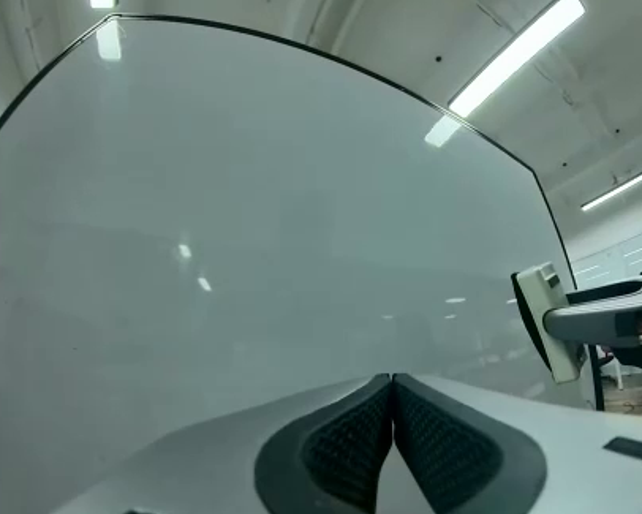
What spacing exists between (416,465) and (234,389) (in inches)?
6.05

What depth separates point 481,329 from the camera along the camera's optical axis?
272 mm

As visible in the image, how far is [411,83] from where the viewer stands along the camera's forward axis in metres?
2.023

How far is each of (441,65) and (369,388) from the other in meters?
2.856

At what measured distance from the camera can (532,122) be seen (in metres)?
1.829

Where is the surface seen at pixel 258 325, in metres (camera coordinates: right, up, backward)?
(-0.055, -0.058, -0.208)

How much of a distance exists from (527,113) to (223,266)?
321.0 cm

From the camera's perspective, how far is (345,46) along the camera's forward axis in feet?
5.702

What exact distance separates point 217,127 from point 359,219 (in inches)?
8.10

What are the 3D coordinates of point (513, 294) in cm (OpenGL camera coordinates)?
(32.5, -6.6, -32.0)

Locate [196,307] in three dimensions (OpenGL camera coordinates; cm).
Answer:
(-10.6, -4.1, -19.9)

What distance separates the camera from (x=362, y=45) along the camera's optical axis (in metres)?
1.720

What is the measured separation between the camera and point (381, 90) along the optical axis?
0.416 meters

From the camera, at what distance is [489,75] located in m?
1.174

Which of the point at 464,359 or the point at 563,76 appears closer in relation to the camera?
the point at 464,359

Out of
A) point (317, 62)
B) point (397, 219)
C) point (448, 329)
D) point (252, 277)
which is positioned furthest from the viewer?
point (317, 62)

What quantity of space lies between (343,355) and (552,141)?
3.468 meters

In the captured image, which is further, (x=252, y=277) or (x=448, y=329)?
(x=448, y=329)

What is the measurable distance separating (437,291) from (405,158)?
220 millimetres

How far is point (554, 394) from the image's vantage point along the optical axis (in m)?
0.267

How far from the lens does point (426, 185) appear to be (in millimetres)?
344

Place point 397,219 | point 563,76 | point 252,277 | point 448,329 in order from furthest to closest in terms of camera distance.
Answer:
point 563,76
point 397,219
point 448,329
point 252,277

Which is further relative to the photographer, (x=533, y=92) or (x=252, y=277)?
(x=533, y=92)
